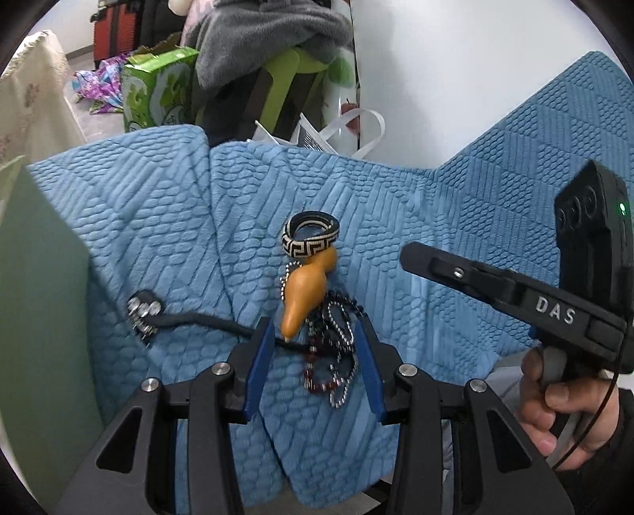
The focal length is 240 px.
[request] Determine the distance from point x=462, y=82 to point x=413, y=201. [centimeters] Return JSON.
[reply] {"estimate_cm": 32}
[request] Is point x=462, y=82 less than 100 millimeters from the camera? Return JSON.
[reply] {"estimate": false}
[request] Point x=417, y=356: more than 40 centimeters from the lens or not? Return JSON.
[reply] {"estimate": false}
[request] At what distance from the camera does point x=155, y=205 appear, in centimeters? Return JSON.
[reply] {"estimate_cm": 17}
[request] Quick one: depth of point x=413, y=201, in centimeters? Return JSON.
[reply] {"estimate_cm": 32}
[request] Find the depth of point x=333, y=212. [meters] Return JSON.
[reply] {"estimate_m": 0.24}
